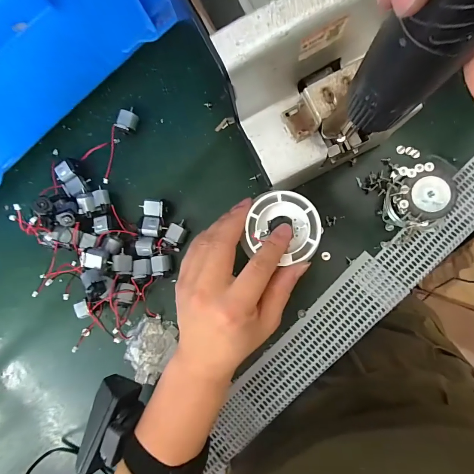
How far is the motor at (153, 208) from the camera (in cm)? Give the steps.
Opposite edges: (138, 206), (164, 206)
Real size ~ 2.6 cm
Apparent size = 164 - 138 = 26 px
Focal length ~ 300 px
Distance = focal length * real size / apparent size = 300 * 2.6 / 26 = 30.0 cm
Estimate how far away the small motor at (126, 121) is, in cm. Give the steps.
Opposite edges: (132, 107), (122, 131)
Real size ~ 2.7 cm
Apparent size = sqrt((132 - 122)**2 + (131 - 107)**2) = 26 px
Distance = focal length * real size / apparent size = 300 * 2.7 / 26 = 31.2 cm
